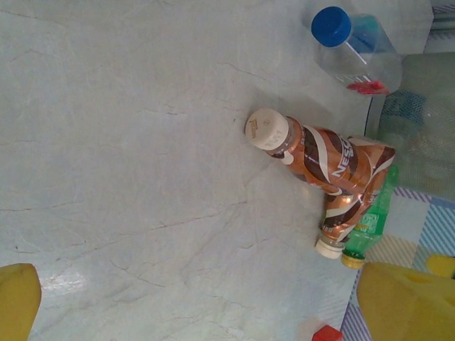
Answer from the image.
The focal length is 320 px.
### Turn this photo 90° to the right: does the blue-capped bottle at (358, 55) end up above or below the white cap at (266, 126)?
below

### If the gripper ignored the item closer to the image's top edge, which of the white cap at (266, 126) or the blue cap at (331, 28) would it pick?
the white cap

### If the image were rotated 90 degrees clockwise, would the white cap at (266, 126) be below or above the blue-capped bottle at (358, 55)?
above

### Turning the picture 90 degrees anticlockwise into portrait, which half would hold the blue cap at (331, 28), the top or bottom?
top

